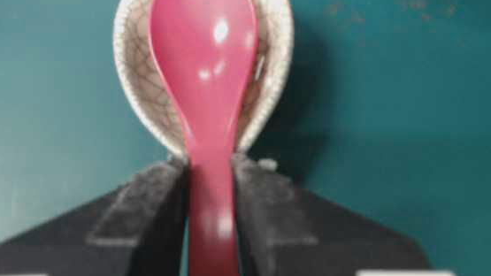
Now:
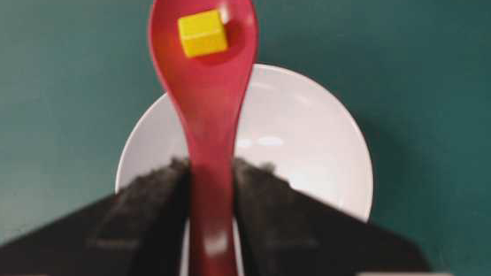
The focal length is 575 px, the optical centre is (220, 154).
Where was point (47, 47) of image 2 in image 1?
out of view
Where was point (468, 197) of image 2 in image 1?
out of view
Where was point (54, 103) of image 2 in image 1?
out of view
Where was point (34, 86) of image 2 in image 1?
out of view
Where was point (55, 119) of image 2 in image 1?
out of view
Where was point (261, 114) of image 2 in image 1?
out of view
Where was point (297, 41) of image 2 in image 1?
out of view
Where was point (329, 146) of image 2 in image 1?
out of view
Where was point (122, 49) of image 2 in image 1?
out of view
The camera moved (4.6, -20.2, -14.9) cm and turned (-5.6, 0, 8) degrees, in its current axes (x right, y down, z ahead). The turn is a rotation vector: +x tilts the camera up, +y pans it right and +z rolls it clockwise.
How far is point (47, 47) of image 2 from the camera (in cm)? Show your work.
In image 1: out of view, so can't triangulate
Depth by eye: about 48.0 cm
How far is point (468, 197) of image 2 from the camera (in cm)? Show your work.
In image 1: out of view, so can't triangulate
Depth by eye: about 37.0 cm
